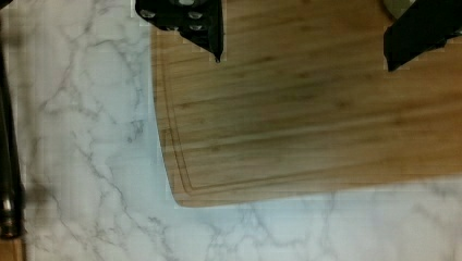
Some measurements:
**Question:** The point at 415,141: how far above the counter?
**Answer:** Roughly 17 millimeters

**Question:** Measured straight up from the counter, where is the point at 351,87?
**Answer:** Roughly 18 millimeters

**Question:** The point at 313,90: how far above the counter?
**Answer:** Roughly 17 millimeters

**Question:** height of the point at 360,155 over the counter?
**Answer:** Roughly 17 millimeters

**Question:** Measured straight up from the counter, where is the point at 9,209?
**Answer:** Roughly 92 millimeters

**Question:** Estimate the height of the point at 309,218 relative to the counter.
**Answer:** Roughly 0 millimeters

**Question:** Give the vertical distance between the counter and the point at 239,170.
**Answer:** Roughly 18 millimeters

